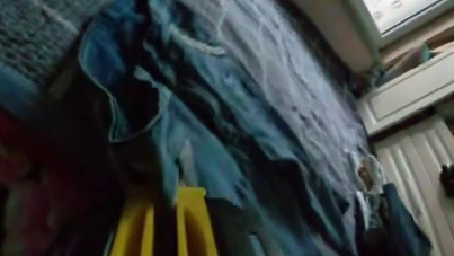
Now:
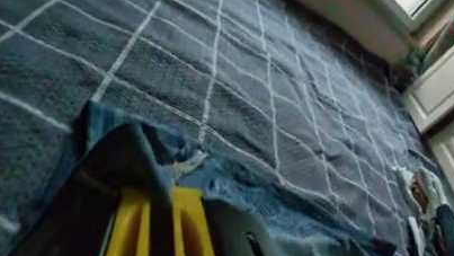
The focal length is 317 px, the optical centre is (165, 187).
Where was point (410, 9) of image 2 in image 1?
[382, 28]
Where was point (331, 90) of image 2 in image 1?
[303, 71]
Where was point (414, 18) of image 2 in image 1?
[383, 36]
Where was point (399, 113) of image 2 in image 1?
[352, 114]
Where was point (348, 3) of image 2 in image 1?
[328, 7]
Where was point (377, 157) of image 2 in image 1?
[334, 136]
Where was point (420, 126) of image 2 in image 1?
[369, 130]
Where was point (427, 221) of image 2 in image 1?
[373, 195]
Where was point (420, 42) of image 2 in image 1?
[385, 58]
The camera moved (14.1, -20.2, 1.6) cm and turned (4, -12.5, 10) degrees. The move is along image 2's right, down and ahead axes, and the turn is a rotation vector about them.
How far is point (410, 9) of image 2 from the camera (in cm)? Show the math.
Same point in image 1: (382, 28)
Lens distortion: too large to triangulate
Depth ≈ 212.1 cm
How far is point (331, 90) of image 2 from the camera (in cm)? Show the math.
Same point in image 1: (303, 71)
Lens distortion: too large to triangulate
Depth ≈ 145.5 cm
